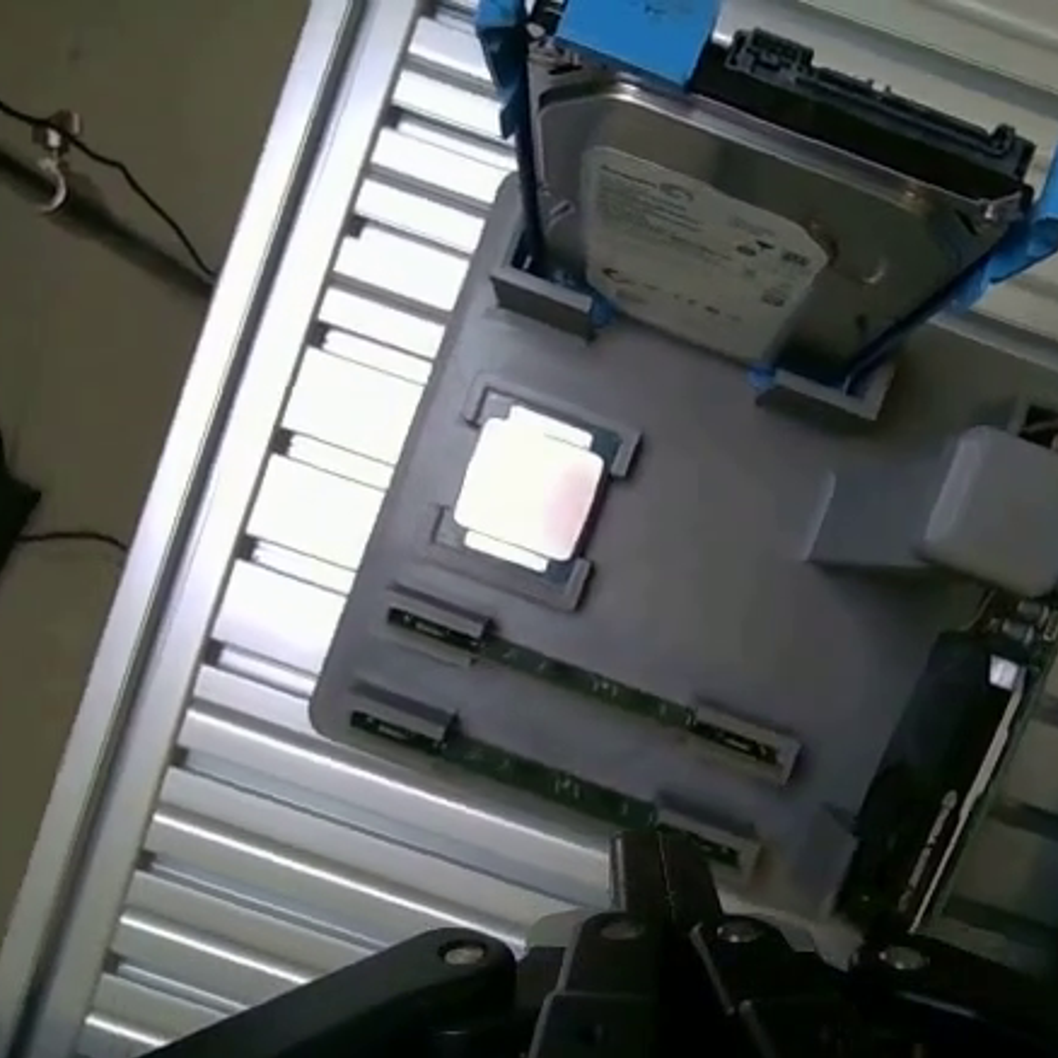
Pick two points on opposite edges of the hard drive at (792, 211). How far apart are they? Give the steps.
Real span ≈ 10.1 cm
Edges: (529, 107), (967, 281)
Span in pixels = √((967 − 529)² + (281 − 107)²) = 471 px
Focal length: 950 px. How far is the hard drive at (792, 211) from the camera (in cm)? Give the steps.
Distance from the camera = focal length × real span ÷ span in pixels = 950 × 10.1 ÷ 471 = 20.4 cm
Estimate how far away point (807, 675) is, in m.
0.33
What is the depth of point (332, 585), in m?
0.34
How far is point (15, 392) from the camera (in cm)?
116.8
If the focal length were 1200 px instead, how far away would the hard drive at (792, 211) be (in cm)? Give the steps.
Distance from the camera = focal length × real span ÷ span in pixels = 1200 × 10.1 ÷ 471 = 25.7 cm
